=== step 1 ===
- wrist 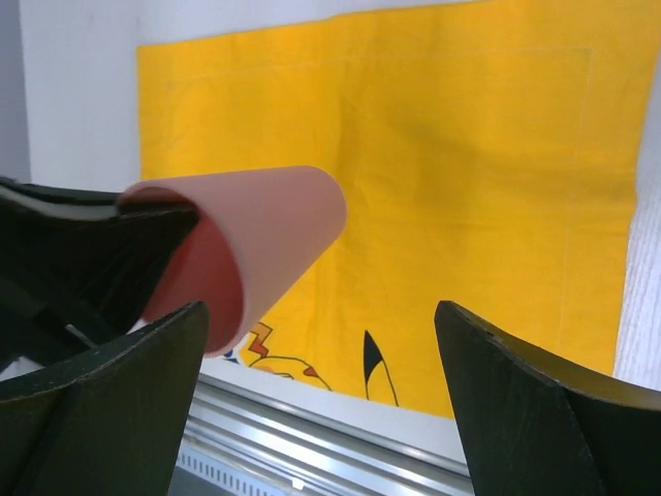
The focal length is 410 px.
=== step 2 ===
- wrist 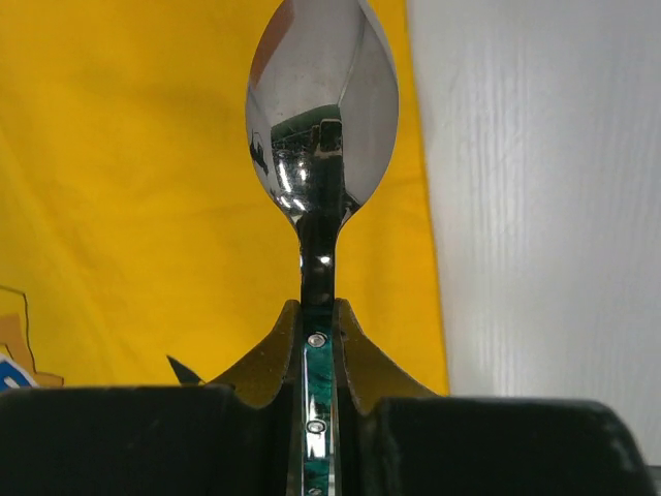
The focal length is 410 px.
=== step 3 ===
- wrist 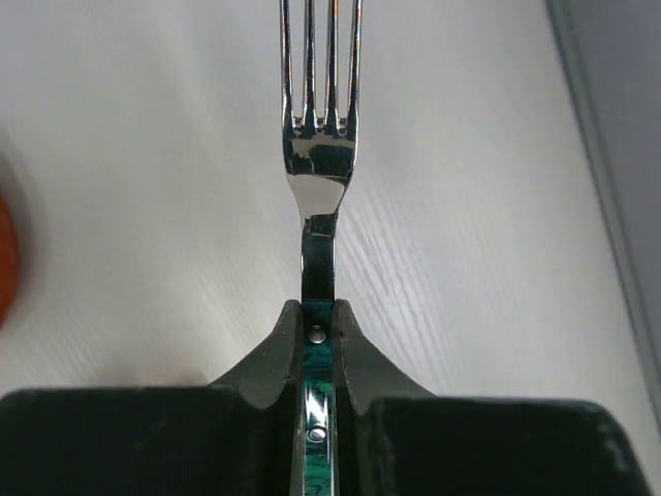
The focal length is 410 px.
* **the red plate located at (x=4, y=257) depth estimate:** 223 mm
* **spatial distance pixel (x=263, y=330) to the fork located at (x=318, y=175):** 163 mm
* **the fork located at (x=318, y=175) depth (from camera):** 120 mm
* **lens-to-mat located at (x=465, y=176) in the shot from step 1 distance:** 362 mm
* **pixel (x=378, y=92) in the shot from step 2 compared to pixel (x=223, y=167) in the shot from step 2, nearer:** pixel (x=378, y=92) in the shot from step 2
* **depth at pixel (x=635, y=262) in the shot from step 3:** 298 mm
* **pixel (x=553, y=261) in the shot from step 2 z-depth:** 242 mm
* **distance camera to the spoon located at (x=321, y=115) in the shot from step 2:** 111 mm
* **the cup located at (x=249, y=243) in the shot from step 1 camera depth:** 172 mm
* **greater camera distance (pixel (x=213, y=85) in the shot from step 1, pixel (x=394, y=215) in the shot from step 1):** pixel (x=213, y=85) in the shot from step 1
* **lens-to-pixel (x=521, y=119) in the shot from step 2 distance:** 210 mm
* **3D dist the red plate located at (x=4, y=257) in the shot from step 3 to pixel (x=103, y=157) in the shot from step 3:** 78 mm
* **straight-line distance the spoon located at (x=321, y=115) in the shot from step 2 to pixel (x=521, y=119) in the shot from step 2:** 145 mm
